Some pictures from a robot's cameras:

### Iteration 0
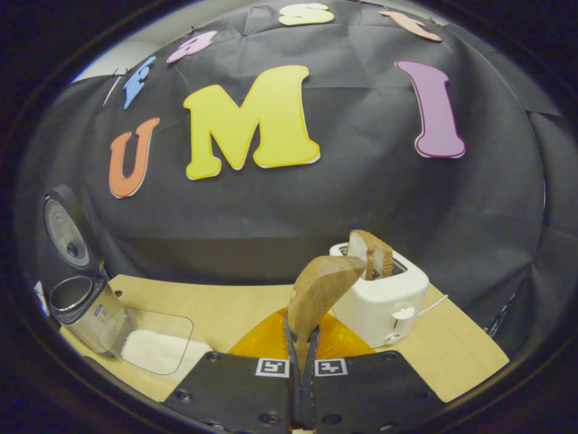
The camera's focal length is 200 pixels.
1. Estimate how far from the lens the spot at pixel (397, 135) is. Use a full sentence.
Along the camera's viewing axis, the spot at pixel (397, 135) is 0.351 metres out.
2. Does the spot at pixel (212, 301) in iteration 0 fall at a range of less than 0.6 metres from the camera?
yes

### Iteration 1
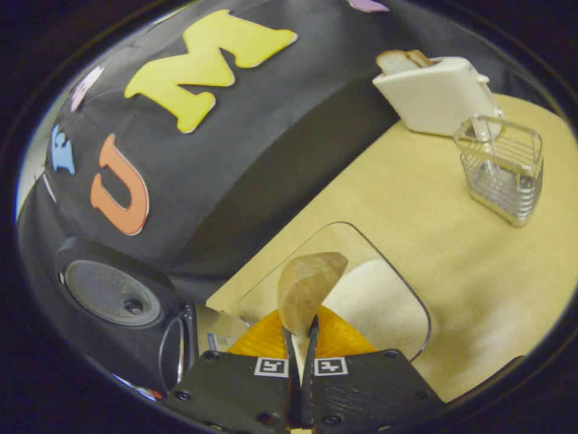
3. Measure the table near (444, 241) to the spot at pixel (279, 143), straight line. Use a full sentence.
Taking depth into account, the table near (444, 241) and the spot at pixel (279, 143) are 0.372 metres apart.
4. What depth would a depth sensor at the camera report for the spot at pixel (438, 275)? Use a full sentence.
From where the picture was taken, the spot at pixel (438, 275) is about 0.166 metres away.
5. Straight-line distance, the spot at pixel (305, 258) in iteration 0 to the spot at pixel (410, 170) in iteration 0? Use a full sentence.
The distance separating the spot at pixel (305, 258) in iteration 0 and the spot at pixel (410, 170) in iteration 0 is roughly 0.341 metres.
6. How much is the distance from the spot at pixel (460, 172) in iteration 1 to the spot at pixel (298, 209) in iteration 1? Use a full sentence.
Going straight from the spot at pixel (460, 172) in iteration 1 to the spot at pixel (298, 209) in iteration 1 covers 0.391 metres.
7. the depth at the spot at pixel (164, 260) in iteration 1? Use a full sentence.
The camera sees the spot at pixel (164, 260) in iteration 1 at a depth of 0.545 metres.
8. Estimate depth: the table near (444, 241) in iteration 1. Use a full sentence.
The estimated depth of the table near (444, 241) in iteration 1 from the camera is 0.182 metres.
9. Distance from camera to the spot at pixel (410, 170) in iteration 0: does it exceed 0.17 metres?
yes
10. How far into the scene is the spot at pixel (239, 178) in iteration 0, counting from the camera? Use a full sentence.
The spot at pixel (239, 178) in iteration 0 sits 0.455 metres from the camera.
